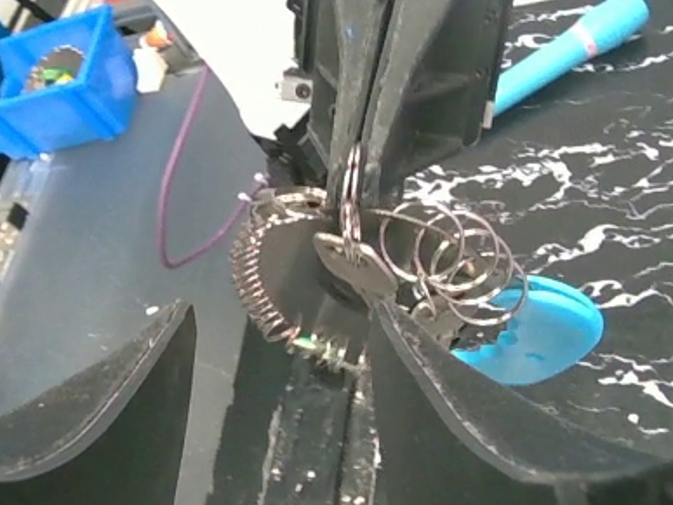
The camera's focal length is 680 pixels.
[request] Taking depth into account, what's the distance between the spot at (x=402, y=96) and the spot at (x=308, y=375)?
(A) 0.826 m
(B) 0.484 m
[reply] B
[request] Which of the spot at (x=473, y=35) and the spot at (x=501, y=417) is at the greater distance from the camera?
(A) the spot at (x=473, y=35)
(B) the spot at (x=501, y=417)
[reply] A
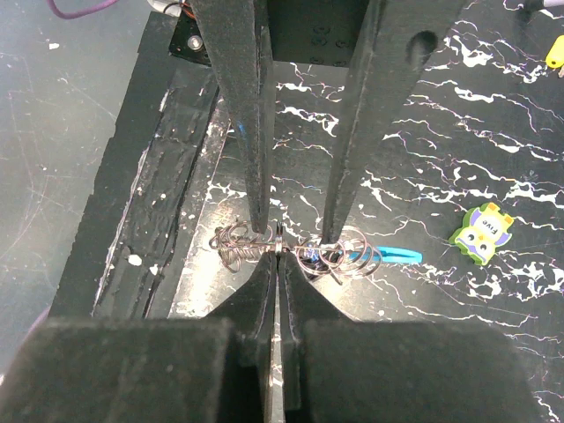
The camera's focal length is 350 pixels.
[request] Taking depth into account, what's the distance between the spot at (x=309, y=129) and the spot at (x=114, y=33)?
(A) 0.308 m
(B) 0.175 m
[reply] A
